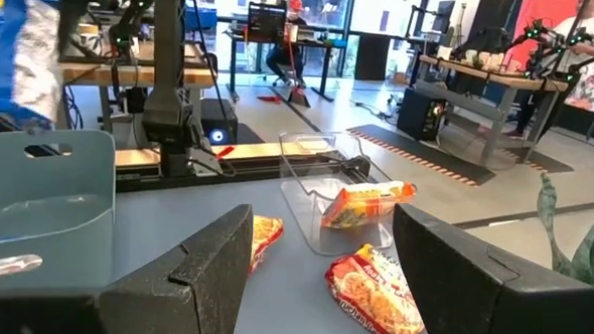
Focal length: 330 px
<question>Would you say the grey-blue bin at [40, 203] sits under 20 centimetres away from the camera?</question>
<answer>no</answer>
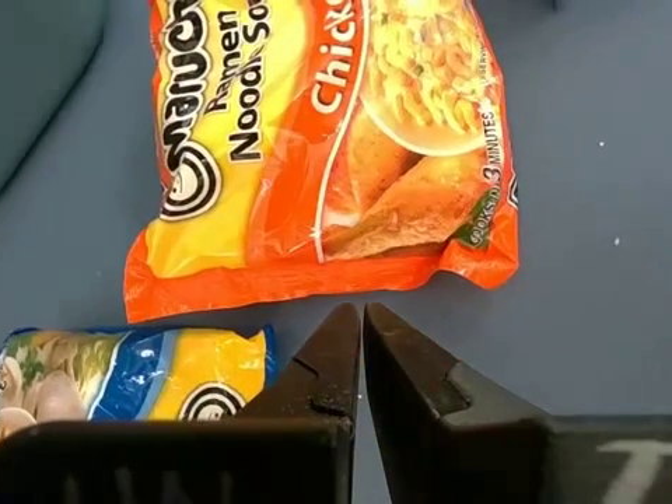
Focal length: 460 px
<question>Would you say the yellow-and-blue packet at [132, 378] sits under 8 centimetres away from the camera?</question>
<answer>no</answer>
